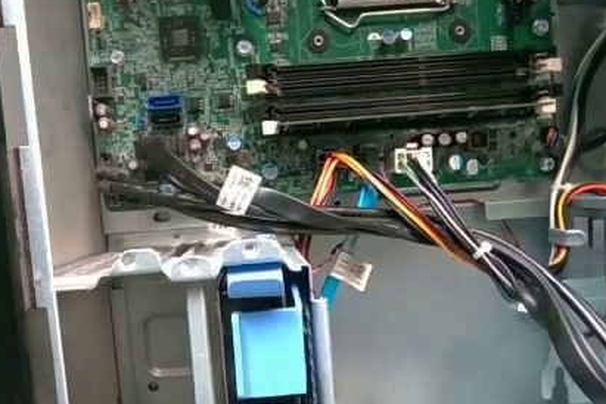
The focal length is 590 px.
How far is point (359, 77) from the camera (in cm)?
29.8
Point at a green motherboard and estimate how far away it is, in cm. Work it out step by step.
Pixel: (162, 44)
Edge pixels: (87, 40), (552, 40)
Size in the image = 552 - 87 = 465 px
Actual size ~ 24.4 cm
Distance = focal length * actual size / size in the image = 590 * 24.4 / 465 = 31.0 cm
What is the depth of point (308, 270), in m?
0.183
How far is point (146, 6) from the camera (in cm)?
29.9
